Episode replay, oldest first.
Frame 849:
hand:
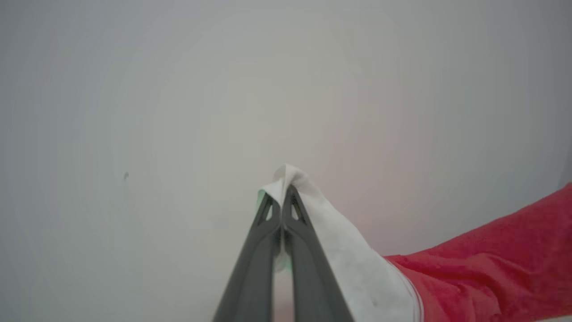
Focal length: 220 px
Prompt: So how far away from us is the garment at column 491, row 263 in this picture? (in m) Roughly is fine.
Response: 0.20 metres or so.

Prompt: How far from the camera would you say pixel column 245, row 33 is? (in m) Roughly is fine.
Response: Pixel column 245, row 33 sits about 0.30 metres away.

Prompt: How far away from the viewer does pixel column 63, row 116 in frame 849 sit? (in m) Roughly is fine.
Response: Looks like 0.23 metres.

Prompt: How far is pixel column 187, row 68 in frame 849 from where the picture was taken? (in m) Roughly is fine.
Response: That's 0.28 metres.

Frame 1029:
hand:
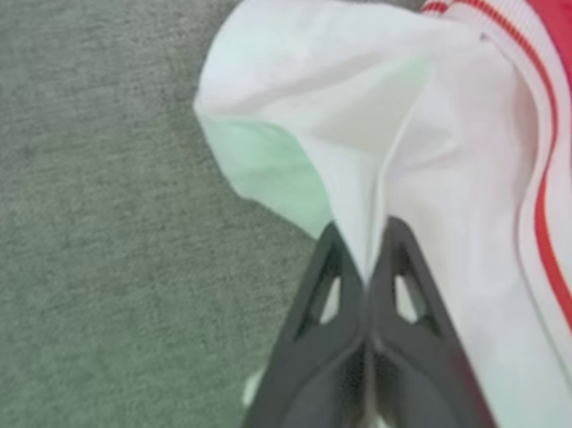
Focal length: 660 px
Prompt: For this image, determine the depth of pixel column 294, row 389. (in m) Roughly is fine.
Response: Maybe 0.07 metres.

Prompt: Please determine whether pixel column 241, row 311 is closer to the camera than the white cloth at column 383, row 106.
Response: no

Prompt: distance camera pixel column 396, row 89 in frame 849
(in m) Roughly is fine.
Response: Roughly 0.35 metres from the viewpoint.

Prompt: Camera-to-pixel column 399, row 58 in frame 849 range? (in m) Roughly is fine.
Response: I'd say 0.35 metres.

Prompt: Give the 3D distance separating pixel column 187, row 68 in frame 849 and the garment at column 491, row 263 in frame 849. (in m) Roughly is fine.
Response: About 0.39 metres, straight-line.

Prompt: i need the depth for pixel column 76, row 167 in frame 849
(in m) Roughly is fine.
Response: 0.23 metres, roughly.

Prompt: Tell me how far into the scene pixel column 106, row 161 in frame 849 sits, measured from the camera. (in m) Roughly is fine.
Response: Estimated at 0.22 metres.

